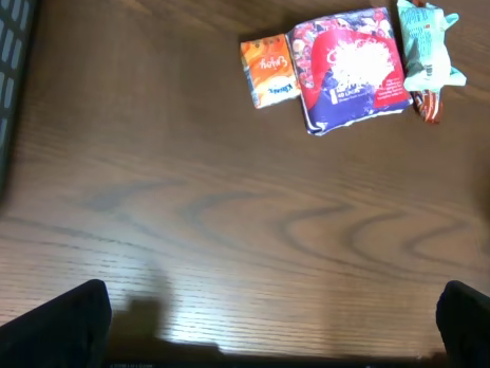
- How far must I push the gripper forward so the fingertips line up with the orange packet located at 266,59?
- 33.6cm
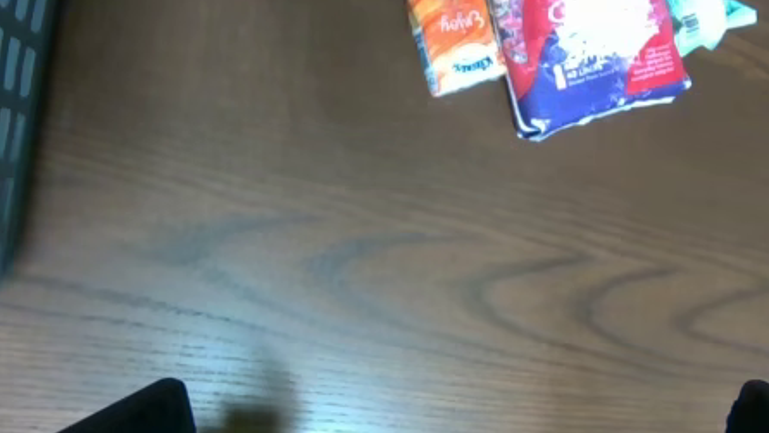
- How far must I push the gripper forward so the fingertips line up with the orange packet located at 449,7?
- 33.7cm
